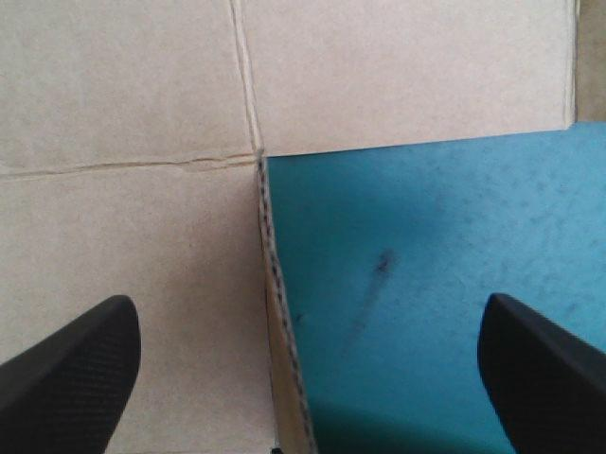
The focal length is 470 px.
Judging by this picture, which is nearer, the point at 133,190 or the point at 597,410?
the point at 597,410

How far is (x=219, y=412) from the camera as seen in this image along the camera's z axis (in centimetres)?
18.4

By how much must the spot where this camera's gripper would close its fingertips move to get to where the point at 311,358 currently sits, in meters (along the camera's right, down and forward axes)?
(0.002, 0.026, 0.055)

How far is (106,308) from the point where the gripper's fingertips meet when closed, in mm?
49

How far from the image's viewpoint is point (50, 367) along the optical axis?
8.4 centimetres

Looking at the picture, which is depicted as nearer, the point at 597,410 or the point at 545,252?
the point at 597,410

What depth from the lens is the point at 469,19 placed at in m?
0.15

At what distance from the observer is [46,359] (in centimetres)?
8.7

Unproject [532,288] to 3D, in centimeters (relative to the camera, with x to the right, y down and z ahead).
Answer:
(8.1, 3.0, 16.6)

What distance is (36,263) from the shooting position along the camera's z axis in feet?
0.57

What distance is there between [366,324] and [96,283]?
3.99 inches

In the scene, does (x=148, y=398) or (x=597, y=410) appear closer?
(x=597, y=410)

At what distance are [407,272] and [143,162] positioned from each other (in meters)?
0.10

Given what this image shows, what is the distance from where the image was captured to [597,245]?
161 mm

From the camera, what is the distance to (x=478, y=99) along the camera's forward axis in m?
0.15

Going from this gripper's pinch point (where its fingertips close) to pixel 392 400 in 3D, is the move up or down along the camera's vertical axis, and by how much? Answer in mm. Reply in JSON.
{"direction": "down", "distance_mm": 42}

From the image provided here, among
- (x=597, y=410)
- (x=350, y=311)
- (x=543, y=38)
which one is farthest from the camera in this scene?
(x=350, y=311)

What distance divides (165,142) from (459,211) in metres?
0.10

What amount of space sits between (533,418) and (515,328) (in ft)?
0.06

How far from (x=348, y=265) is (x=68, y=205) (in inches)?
4.04

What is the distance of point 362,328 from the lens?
0.17 metres

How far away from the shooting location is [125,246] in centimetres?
17.1

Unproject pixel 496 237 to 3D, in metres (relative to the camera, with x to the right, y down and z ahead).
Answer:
(0.067, 0.011, 0.163)

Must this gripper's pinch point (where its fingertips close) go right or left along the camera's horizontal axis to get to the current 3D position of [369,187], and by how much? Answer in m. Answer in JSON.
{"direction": "right", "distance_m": 0.022}

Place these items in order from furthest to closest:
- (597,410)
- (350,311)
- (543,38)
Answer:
(350,311) > (543,38) > (597,410)

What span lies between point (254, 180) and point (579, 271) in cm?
11.7

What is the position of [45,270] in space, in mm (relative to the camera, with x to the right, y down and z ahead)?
(-94, 24, 174)
